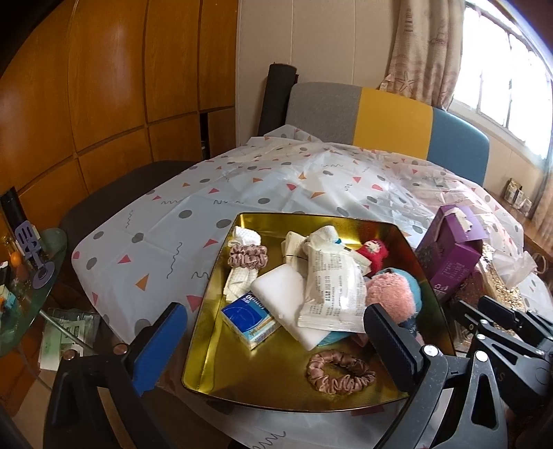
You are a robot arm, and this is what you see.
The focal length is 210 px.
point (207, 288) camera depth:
22.1 cm
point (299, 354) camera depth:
21.3 cm
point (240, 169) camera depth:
61.7 cm
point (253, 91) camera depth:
122.0 cm
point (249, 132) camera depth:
143.3 cm
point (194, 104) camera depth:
99.0 cm
